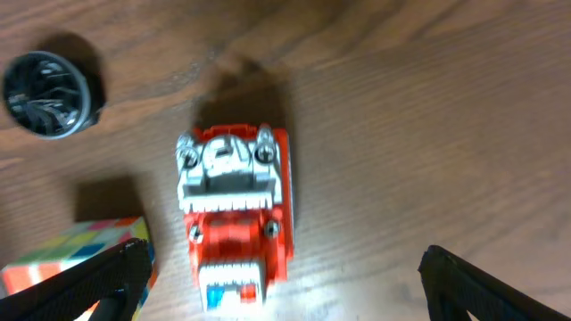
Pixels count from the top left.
[request] Someone wants to drag the small black wheel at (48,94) to the red toy fire truck. Do they drag it right or left in the picture?
[reply] right
[request] In the image, does the small black wheel appear up or down from the red toy fire truck?
[reply] up
[request] Is a 0.032 metres forward movement of the gripper going to undershoot the red toy fire truck with the fingertips? (Y/N)
[reply] Y
